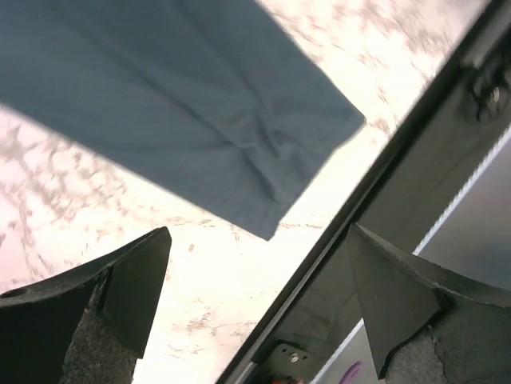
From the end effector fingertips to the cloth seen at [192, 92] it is 20 centimetres.
